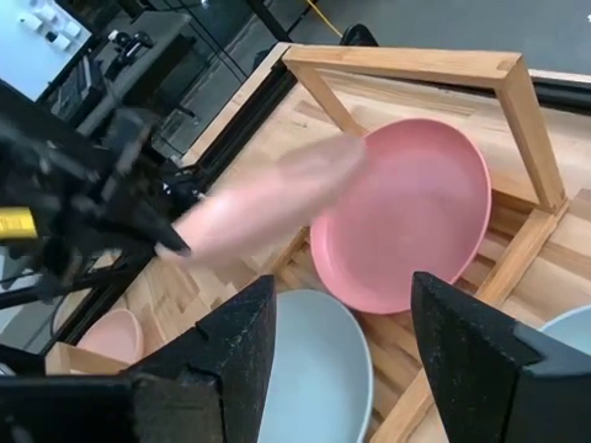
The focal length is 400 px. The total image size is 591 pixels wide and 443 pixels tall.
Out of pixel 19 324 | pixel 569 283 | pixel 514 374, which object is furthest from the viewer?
pixel 19 324

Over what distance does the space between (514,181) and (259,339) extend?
34.5 cm

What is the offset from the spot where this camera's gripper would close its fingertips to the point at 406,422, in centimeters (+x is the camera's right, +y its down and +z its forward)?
(7.2, 13.6, 19.4)

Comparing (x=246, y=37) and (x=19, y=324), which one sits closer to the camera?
(x=19, y=324)

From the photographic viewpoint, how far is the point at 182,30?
3.088ft

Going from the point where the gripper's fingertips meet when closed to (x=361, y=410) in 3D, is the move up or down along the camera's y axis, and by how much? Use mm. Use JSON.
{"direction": "down", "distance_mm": 136}

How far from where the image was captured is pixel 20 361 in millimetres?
677

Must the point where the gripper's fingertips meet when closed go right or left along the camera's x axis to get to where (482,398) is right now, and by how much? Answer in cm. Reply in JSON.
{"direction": "right", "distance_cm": 1.9}

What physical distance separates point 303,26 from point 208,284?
2718 mm

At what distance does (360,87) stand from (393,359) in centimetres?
41.5

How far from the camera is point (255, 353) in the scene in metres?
0.080

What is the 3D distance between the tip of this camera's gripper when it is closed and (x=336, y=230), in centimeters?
32.2

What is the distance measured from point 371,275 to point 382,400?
0.111 m

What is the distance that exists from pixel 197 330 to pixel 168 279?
616 millimetres

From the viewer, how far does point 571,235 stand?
1.016 ft

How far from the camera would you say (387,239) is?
1.278ft

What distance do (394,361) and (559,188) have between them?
0.637 feet

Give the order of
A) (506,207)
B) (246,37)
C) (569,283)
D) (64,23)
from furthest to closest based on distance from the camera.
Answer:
(246,37)
(64,23)
(506,207)
(569,283)

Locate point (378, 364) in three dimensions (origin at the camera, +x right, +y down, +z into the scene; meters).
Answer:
(0.074, 0.128, 0.354)

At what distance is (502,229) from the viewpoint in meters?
0.349

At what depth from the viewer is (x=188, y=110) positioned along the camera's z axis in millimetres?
3301

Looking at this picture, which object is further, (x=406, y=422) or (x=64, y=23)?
(x=64, y=23)

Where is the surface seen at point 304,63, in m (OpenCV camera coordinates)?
(0.009, -0.151, 0.380)

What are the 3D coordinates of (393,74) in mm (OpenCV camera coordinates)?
(72, -108, 291)

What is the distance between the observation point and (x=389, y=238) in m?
0.388

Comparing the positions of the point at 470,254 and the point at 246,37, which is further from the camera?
the point at 246,37

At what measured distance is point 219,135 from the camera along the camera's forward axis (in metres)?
0.786
